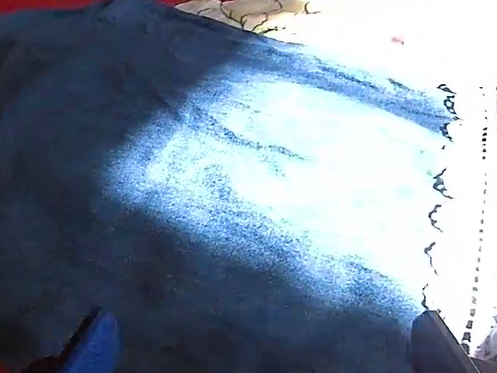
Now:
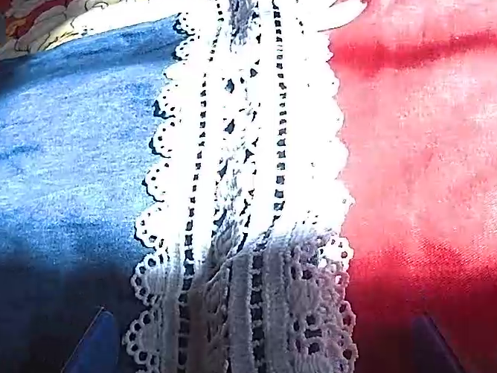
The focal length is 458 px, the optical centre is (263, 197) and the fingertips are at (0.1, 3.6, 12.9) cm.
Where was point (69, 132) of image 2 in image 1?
[340, 158]
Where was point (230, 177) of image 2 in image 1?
out of view
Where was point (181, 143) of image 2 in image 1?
[459, 228]
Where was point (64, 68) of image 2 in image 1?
[319, 78]
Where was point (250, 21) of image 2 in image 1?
out of view
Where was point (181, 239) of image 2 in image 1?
[464, 321]
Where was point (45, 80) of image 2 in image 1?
[298, 81]
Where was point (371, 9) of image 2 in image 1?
out of view
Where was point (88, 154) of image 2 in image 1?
[364, 194]
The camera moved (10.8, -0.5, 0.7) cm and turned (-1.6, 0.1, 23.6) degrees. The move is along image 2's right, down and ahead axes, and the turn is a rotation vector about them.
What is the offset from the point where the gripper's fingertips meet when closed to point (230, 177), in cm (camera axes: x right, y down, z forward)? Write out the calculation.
Same point in image 1: out of view, so can't triangulate
Depth: about 14.7 cm
Right of the camera = (x - centre x) * depth / focal length = (230 - 263) * 14.7 / 458 = -1.1 cm
Down from the camera = (y - centre y) * depth / focal length = (177 - 197) * 14.7 / 458 = -0.6 cm
Offset = (right, down, depth) - fingertips = (-1.1, -0.6, 14.7) - (0.1, 3.6, 12.9) = (-1.2, -4.2, 1.8) cm
Between the fingers? no
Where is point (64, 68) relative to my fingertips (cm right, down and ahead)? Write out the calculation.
Same point in image 1: (319, 78)
Lens distortion: too large to triangulate
Depth: about 22.3 cm
Right of the camera: about -10.7 cm
Down from the camera: about -7.0 cm
Offset = (right, down, depth) - fingertips = (-10.7, -7.0, 22.3) - (0.1, 3.6, 12.9) = (-10.8, -10.6, 9.4) cm
Between the fingers? no
